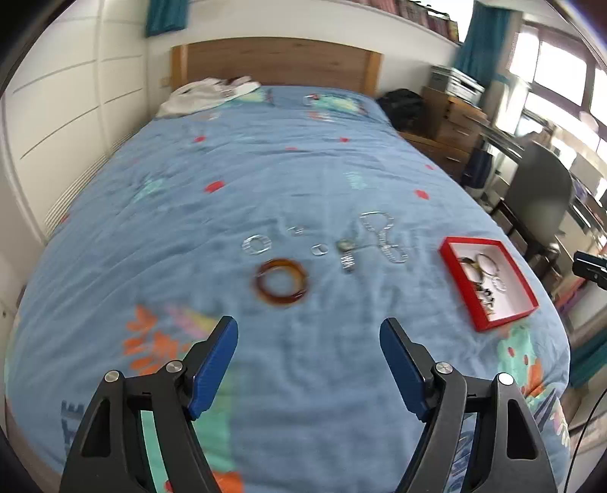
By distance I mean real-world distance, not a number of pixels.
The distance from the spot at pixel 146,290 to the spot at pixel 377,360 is 35 centimeters.
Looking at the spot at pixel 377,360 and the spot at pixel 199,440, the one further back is the spot at pixel 377,360.
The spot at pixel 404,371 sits 8 centimeters from the camera.
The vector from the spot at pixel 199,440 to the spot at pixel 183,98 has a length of 154 centimeters.
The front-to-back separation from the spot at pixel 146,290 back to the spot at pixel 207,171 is 24 centimeters.
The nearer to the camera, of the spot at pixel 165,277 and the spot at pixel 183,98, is the spot at pixel 165,277.
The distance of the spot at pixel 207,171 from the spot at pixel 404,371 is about 61 centimeters.
